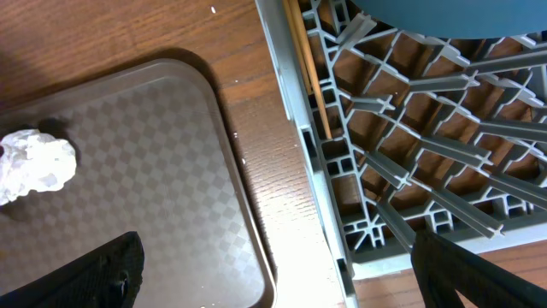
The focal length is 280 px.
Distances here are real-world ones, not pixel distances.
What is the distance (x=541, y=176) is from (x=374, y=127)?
0.160m

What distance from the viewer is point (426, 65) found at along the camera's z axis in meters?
0.242

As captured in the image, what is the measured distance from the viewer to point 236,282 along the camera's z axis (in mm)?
312

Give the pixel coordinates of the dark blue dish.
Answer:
(444, 11)

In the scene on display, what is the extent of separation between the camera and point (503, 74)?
24.0 cm

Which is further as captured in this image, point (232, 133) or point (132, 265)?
point (232, 133)

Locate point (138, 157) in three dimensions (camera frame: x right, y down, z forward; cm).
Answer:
(-14.1, 0.5, 29.4)

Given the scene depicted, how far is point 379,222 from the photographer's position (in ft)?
0.894

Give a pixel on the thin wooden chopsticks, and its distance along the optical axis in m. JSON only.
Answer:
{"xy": [313, 75], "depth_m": 0.240}

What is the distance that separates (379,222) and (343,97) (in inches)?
5.02

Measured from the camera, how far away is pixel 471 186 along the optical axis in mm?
274

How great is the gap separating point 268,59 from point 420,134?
16.2cm

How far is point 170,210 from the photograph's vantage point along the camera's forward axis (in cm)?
30.2

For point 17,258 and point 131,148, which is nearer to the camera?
point 131,148

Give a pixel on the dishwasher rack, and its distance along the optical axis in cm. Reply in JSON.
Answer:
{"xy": [410, 145], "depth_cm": 27.2}

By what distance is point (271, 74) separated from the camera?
0.271 meters

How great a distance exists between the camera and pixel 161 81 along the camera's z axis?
277 mm

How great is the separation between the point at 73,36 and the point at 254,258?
0.298m

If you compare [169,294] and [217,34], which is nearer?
[217,34]

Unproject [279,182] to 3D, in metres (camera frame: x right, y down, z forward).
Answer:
(0.009, 0.031, 0.291)
